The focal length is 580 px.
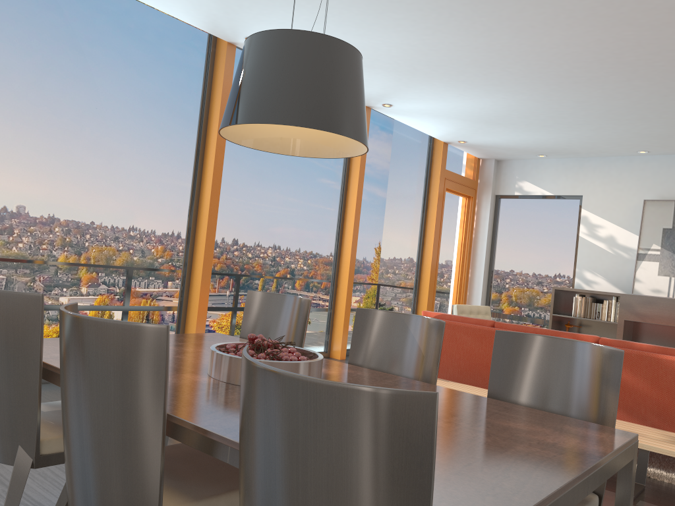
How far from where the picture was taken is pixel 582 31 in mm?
4529

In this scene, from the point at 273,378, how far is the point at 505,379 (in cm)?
152

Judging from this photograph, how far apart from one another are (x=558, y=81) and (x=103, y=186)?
431 cm

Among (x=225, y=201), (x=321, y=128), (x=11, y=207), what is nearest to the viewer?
(x=321, y=128)

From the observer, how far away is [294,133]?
8.13 ft

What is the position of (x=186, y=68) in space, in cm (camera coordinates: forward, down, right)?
(542, -167, -140)

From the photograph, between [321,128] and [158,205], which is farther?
[158,205]

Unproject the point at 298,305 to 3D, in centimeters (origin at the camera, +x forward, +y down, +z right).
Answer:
(315, 31, -21)

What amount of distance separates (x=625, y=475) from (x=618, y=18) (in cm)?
354

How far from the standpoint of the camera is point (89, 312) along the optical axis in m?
4.85

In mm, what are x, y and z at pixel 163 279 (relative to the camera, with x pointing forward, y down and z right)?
(5372, 286, -1602)

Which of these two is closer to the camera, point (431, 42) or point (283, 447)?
point (283, 447)

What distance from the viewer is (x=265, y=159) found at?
626cm

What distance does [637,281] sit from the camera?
7.92m

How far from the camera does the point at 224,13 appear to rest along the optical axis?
488 cm

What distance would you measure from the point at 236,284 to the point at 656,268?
560 centimetres

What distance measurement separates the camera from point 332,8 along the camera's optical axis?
15.0ft

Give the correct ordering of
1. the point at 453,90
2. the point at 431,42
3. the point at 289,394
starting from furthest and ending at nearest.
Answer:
the point at 453,90, the point at 431,42, the point at 289,394

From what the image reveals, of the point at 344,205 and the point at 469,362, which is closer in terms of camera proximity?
the point at 469,362

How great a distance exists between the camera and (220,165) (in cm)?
555

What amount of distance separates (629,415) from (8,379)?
3632mm

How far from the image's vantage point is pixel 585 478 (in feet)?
4.80

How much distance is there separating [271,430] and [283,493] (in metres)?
0.11
